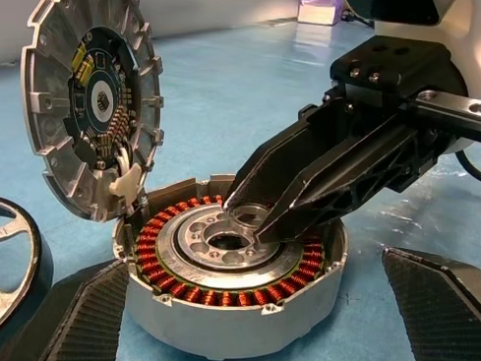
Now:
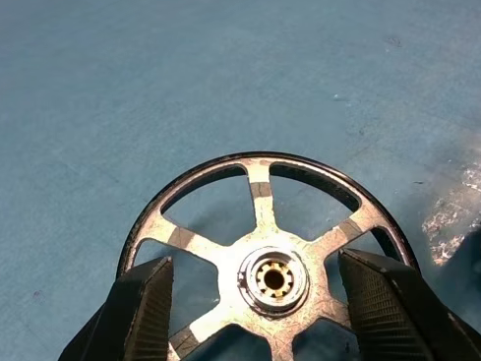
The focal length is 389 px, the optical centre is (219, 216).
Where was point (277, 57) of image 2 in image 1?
hidden
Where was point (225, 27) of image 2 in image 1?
hidden
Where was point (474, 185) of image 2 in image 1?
hidden
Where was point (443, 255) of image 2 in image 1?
hidden
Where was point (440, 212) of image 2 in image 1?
hidden
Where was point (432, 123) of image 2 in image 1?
hidden
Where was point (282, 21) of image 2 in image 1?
hidden
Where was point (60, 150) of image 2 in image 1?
out of view
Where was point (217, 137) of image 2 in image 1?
out of view
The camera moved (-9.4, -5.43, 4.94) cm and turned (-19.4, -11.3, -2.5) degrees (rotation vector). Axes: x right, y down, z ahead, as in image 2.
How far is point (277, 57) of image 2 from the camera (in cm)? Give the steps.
In image 1: hidden, so can't triangulate
Estimated depth ≈ 22.9 cm
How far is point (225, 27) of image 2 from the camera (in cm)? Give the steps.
In image 1: hidden, so can't triangulate
Estimated depth ≈ 25.6 cm
